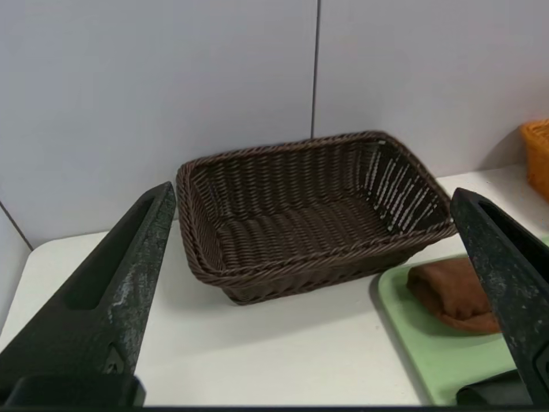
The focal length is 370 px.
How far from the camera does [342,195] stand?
1.803ft

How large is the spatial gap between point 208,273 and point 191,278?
0.422 feet

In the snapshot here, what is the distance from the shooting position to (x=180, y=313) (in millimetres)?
429

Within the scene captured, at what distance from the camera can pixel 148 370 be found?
38.1cm

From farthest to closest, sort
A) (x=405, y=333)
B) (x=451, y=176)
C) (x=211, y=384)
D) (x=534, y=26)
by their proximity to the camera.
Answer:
(x=451, y=176) → (x=534, y=26) → (x=405, y=333) → (x=211, y=384)

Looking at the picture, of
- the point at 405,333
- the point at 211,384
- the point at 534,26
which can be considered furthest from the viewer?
the point at 534,26

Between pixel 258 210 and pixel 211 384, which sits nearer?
pixel 211 384

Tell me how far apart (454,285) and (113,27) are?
1.401 feet

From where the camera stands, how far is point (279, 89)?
17.52 inches

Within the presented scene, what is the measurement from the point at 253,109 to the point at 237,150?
0.06 metres

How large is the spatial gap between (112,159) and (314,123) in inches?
10.13

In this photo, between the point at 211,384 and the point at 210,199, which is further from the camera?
the point at 210,199

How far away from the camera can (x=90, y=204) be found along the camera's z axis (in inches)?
19.50

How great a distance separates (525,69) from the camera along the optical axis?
19.65 inches

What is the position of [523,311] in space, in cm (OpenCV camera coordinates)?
(5.7, 2.4, 8.3)

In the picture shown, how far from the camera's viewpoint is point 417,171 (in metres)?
0.46

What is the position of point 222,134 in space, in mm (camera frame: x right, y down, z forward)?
(-64, -89, 468)

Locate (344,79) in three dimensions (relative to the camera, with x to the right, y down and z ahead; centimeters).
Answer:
(8.6, -15.5, 45.5)

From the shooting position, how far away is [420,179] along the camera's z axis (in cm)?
44.8

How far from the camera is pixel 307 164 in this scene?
1.659 feet

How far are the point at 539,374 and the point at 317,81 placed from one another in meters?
0.41

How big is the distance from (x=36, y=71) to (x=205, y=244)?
24.3cm

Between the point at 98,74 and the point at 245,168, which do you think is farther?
the point at 245,168
